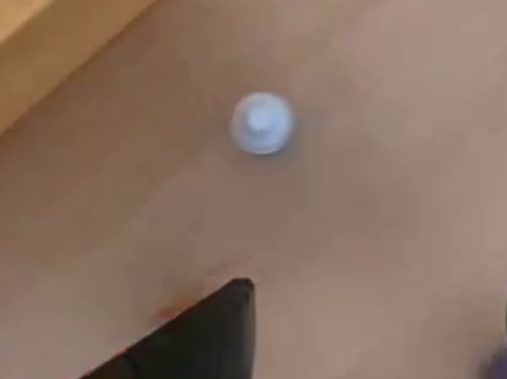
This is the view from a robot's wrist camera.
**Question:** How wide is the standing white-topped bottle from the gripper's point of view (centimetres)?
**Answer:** The physical width of the standing white-topped bottle comes out to 1.8 cm.

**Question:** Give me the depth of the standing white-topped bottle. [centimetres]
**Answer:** The estimated depth of the standing white-topped bottle from the camera is 15.7 cm.

